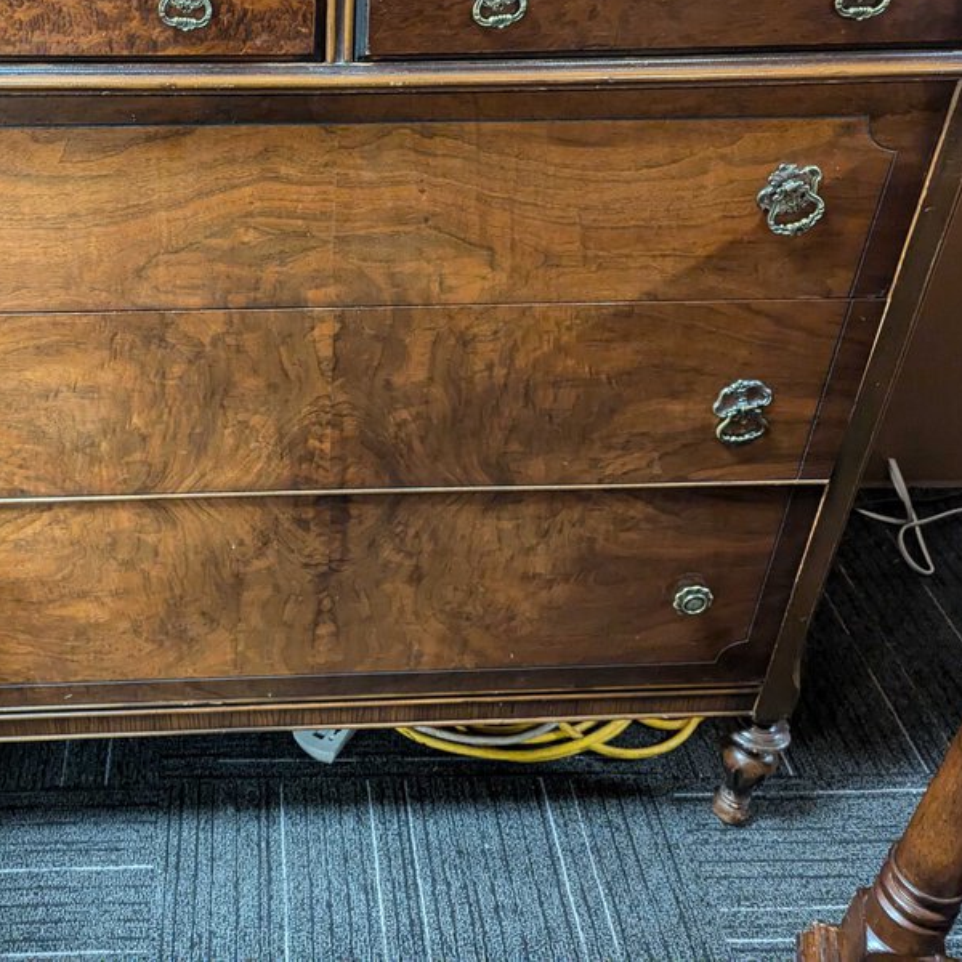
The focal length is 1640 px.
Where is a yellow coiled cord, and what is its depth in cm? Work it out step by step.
Location: (552, 738)
Edges: (404, 738), (690, 738)
Span in pixels = 690 - 404 = 286 px
True span ~ 27.8 cm
Distance from the camera = focal length * true span / span in pixels = 1640 * 27.8 / 286 = 159.4 cm
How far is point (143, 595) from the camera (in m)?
1.388
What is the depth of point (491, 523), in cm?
136.9
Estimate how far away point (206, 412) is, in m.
1.295
